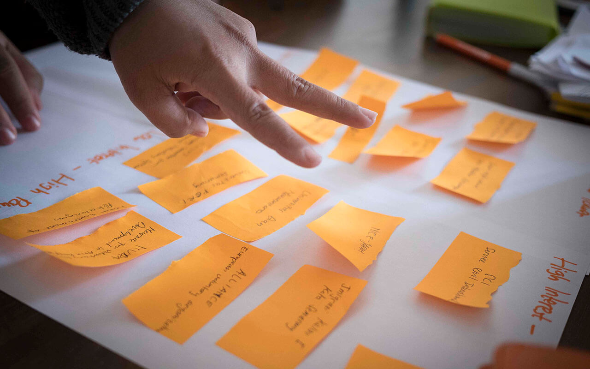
depth of the orange sticky note at (113, 242)
(A) 35.0 cm
(B) 51.5 cm
(A) 35.0 cm
